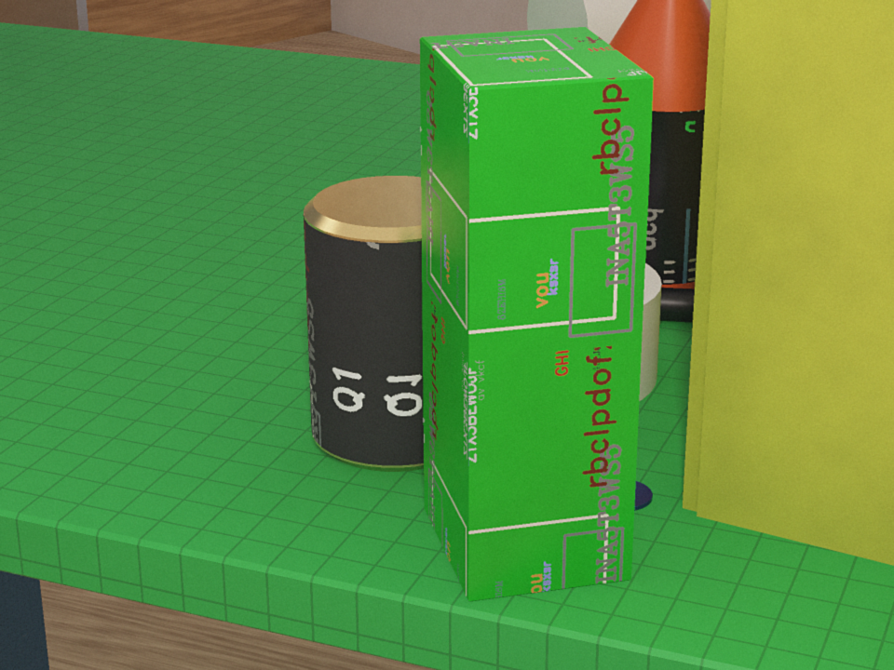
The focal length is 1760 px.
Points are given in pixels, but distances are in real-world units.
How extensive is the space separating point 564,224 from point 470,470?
0.315 feet

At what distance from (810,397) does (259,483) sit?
23.1cm

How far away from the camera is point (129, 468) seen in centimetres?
74.9

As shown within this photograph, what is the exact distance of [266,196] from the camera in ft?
3.528

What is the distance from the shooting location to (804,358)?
2.169ft

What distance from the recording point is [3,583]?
1.685 metres

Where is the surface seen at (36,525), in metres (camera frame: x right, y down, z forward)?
(-0.166, 0.077, 0.710)

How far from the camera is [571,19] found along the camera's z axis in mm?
1047

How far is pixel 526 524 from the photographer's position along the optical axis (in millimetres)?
642

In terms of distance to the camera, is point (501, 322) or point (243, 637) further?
point (243, 637)

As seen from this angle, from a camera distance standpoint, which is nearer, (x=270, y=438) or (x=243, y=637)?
(x=270, y=438)

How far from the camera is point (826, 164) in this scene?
63.0 cm

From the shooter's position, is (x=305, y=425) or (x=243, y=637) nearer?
(x=305, y=425)

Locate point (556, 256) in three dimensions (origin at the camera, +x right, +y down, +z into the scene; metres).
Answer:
(0.038, -0.027, 0.603)

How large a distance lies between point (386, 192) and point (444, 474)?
13.7cm

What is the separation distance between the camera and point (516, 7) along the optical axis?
418.7cm

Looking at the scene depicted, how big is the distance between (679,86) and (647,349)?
0.142m
